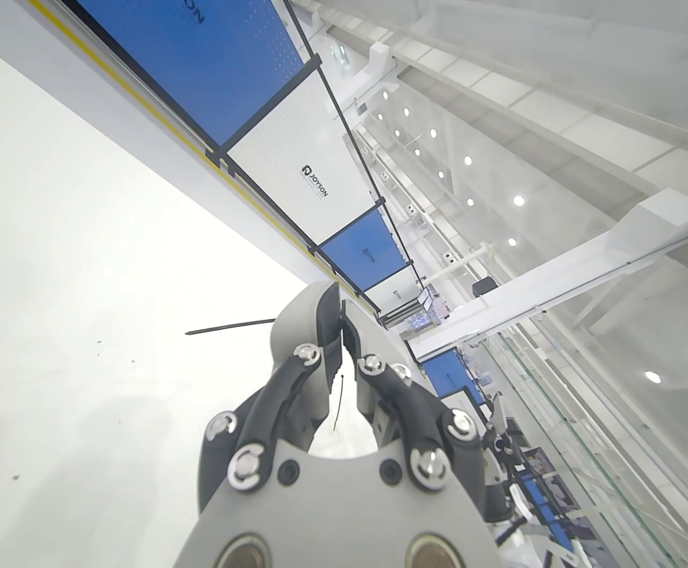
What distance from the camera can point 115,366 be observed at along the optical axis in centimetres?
19.8

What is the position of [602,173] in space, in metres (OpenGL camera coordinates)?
(2.772, 1.307, -2.445)

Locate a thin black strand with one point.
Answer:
(339, 404)

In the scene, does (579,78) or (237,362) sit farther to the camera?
(579,78)

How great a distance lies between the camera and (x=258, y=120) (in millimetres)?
1673

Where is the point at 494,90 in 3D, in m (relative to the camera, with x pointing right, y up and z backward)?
(2.033, 2.691, -3.078)

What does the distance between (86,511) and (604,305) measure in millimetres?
4775

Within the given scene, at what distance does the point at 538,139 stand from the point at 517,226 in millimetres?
1300

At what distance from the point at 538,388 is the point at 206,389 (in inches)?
209.36

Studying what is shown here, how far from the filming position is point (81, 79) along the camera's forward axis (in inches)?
43.42

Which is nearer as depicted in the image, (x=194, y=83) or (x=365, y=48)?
(x=194, y=83)

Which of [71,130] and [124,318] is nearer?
[124,318]

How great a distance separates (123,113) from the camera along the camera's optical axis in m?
1.278

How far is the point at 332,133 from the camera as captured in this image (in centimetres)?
177.8

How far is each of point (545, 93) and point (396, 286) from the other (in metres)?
2.803

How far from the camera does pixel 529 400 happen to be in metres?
4.047

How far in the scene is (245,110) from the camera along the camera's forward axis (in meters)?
1.834

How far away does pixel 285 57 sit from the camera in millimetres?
1657
